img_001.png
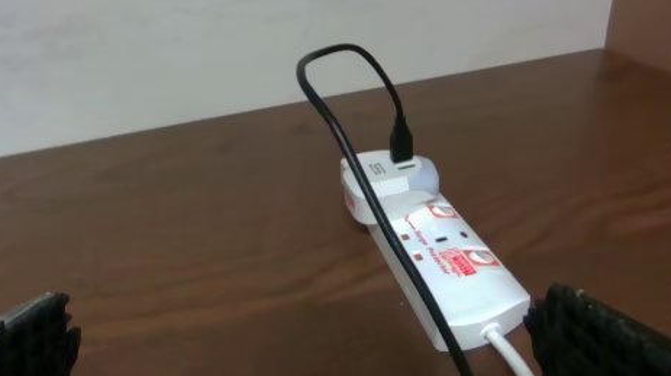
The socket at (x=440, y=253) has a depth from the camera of 0.33 m.
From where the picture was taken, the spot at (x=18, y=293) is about 0.35 m away.
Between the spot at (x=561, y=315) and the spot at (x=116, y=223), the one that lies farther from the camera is the spot at (x=116, y=223).
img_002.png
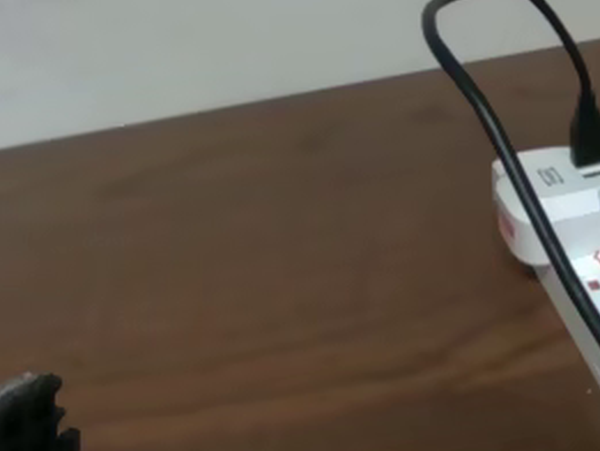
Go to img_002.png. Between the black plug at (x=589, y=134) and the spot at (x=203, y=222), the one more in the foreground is the black plug at (x=589, y=134).
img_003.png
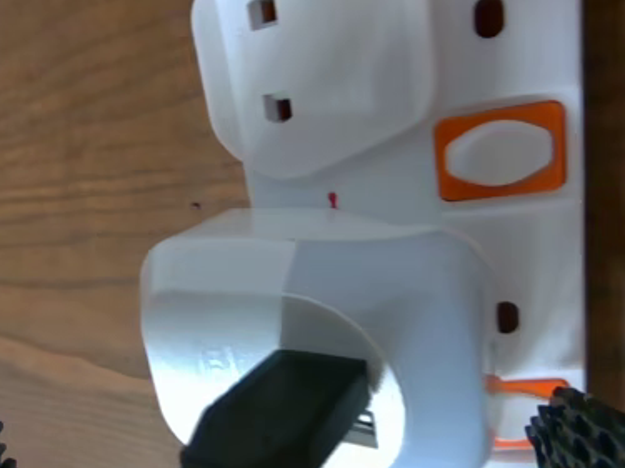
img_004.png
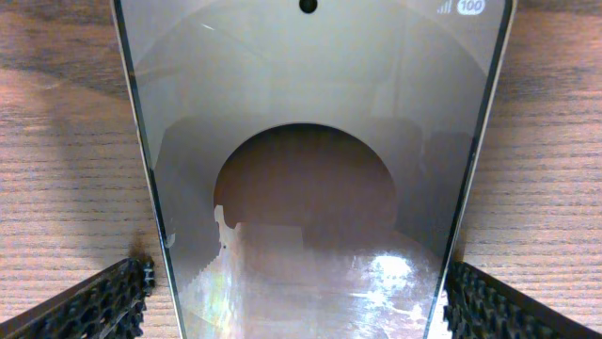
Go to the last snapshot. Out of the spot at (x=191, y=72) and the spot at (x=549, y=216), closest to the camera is the spot at (x=191, y=72).
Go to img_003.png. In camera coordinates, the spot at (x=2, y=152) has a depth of 0.19 m.
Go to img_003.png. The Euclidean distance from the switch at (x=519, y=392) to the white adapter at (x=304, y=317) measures 0.06 m.
